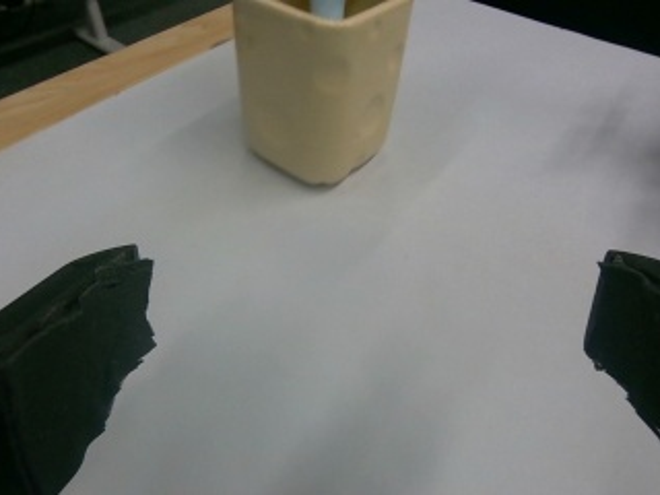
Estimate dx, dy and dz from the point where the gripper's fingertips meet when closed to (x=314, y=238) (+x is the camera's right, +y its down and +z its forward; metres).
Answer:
(-0.018, -0.013, 0.162)

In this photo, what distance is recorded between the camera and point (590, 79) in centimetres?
43.1

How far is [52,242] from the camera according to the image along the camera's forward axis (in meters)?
0.258

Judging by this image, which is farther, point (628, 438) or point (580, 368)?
point (580, 368)

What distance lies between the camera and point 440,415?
0.209 m

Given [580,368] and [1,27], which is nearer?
[580,368]

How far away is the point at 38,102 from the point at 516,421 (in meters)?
0.435

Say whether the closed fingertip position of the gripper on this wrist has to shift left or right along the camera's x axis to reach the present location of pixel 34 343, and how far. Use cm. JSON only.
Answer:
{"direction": "left", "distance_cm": 4.7}

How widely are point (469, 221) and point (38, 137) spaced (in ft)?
1.019

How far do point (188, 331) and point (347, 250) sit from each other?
0.102m

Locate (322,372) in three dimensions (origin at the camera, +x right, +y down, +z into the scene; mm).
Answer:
(-4, 61, 219)

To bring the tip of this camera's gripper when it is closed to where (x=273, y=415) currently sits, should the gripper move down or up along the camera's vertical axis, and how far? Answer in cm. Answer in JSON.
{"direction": "down", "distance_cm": 6.9}

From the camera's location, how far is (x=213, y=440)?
0.194 m

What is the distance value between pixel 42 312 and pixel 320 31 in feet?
0.651

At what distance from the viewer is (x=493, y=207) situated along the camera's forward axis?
30.4cm

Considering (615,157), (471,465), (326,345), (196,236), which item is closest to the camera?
(471,465)

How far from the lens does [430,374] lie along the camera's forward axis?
22.2cm

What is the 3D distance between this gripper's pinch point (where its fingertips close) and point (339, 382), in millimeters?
118

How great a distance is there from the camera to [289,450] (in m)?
0.194

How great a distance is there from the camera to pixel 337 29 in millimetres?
219

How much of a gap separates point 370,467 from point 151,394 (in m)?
0.104

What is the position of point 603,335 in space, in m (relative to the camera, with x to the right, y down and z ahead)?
(0.052, 0.017, 0.085)

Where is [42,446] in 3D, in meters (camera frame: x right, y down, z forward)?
(-0.039, 0.027, 0.060)

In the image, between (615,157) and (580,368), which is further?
(615,157)

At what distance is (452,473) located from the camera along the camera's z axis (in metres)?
0.193

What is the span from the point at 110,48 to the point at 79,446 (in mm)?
1874

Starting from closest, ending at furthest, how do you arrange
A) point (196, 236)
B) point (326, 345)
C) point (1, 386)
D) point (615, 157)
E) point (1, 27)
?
point (1, 386), point (326, 345), point (196, 236), point (615, 157), point (1, 27)
